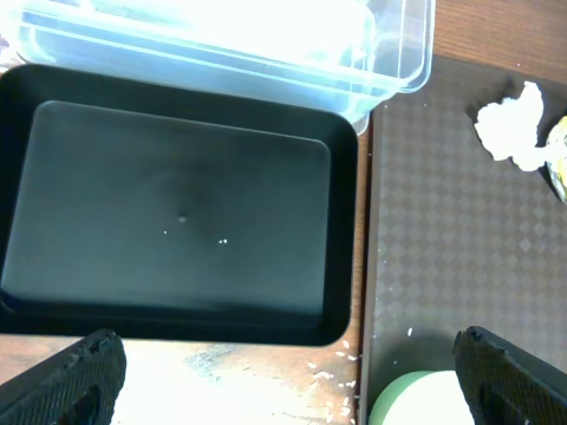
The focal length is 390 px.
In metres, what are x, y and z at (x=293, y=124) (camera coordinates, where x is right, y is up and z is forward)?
(0.009, 0.076, 0.330)

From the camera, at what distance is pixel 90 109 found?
1.023 feet

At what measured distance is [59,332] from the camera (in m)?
0.268

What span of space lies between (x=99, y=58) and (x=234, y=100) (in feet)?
0.332

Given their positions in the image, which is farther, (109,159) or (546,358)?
(546,358)

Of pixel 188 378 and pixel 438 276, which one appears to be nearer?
pixel 188 378

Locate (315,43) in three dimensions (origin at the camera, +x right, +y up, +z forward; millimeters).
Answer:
(31, 161, 363)

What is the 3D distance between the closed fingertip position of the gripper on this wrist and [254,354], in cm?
23.2

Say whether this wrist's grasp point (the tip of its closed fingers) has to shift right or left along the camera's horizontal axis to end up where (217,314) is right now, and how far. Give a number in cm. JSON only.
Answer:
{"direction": "left", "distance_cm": 5.3}

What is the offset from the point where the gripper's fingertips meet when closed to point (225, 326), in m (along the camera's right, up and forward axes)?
(-0.047, -0.058, 0.213)

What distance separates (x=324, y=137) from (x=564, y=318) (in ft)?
0.981

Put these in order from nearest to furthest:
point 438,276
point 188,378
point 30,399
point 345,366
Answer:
1. point 30,399
2. point 188,378
3. point 345,366
4. point 438,276

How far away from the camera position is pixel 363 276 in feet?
1.106

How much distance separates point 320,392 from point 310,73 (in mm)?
251

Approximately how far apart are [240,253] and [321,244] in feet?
0.233

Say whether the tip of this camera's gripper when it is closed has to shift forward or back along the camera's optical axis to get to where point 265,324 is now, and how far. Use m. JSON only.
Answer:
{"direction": "forward", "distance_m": 0.219}

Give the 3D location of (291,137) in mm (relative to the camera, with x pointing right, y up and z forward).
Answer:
(7, 67, 344)

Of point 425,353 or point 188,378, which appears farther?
point 425,353

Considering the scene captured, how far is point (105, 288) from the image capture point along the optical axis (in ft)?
0.965

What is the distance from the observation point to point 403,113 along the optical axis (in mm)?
372

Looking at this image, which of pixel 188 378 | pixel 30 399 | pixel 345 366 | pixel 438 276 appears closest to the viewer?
pixel 30 399

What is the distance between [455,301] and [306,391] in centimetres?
15.9

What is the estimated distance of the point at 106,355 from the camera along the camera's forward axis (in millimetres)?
87

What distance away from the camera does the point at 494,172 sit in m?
0.383

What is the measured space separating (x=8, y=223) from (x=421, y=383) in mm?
332

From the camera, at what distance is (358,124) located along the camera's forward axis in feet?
1.166

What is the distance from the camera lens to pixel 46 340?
28.3 centimetres
